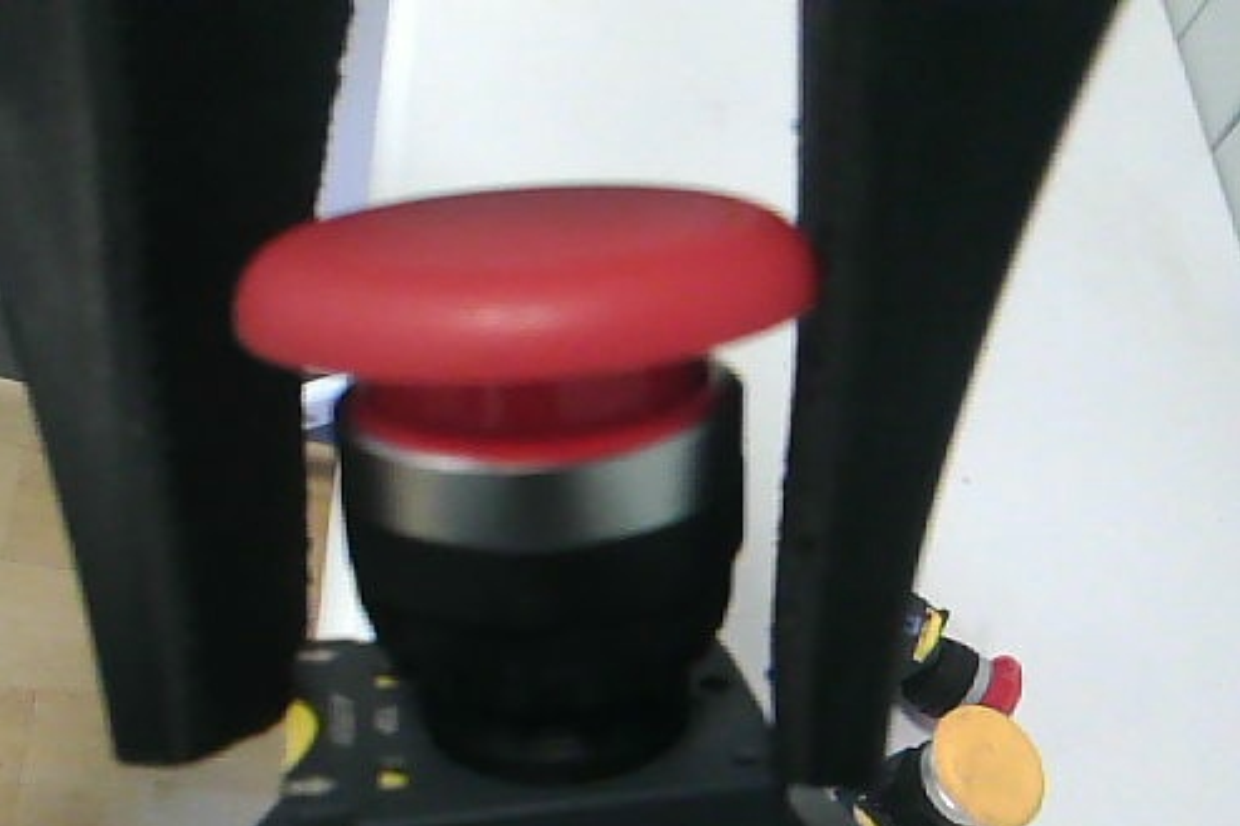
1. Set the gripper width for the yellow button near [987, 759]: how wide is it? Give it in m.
0.041
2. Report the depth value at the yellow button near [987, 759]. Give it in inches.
15.7
